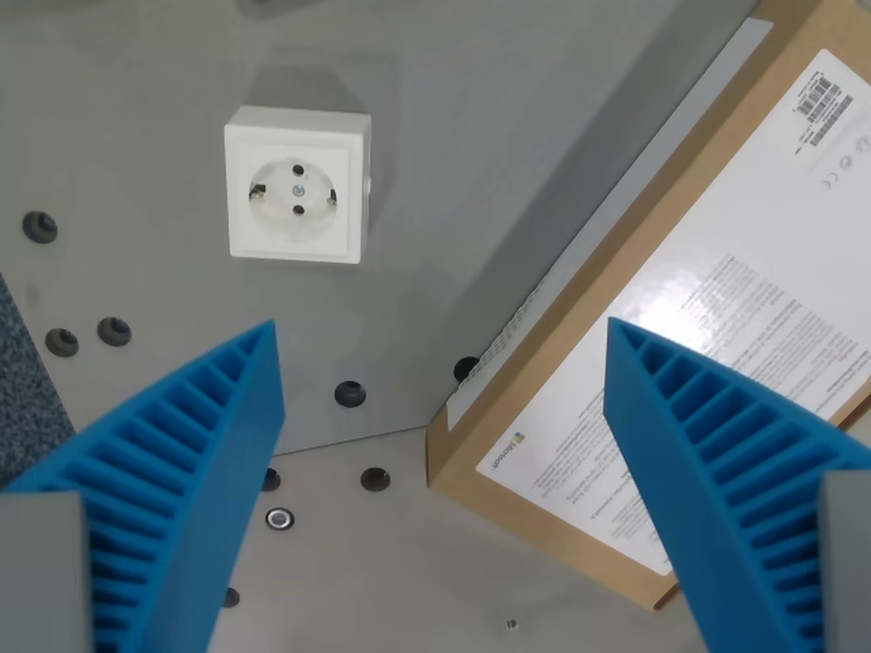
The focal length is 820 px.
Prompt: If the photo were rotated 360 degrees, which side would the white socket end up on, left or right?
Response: Left.

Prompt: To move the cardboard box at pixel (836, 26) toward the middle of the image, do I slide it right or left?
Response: Left.

